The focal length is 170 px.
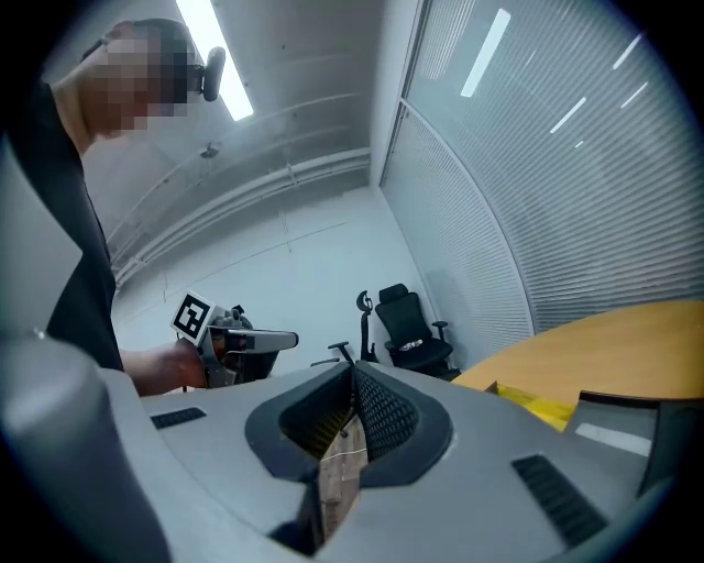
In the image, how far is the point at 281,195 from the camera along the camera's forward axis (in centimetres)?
216.2

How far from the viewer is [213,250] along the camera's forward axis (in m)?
2.016

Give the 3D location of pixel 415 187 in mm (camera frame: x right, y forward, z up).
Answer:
(536, 1278, 803)

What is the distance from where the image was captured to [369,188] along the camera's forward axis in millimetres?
2176

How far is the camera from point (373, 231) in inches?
80.91

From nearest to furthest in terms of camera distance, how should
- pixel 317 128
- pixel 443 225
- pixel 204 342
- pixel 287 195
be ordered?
pixel 204 342, pixel 443 225, pixel 317 128, pixel 287 195

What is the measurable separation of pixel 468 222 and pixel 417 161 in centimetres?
64.8

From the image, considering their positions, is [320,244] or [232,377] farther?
[320,244]

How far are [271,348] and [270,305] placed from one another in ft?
6.260

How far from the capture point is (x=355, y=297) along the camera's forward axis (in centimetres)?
192.2

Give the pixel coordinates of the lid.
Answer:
(633, 410)

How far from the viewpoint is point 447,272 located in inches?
50.34

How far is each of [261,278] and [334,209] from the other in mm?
1319

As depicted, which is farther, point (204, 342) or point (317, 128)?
point (317, 128)

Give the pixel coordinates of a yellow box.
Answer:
[536,408]

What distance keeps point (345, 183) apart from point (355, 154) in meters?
0.528

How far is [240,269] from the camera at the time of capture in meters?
1.971

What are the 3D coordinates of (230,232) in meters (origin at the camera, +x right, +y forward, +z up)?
(-1.789, 2.060, 0.700)

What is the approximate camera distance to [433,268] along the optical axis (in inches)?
57.57
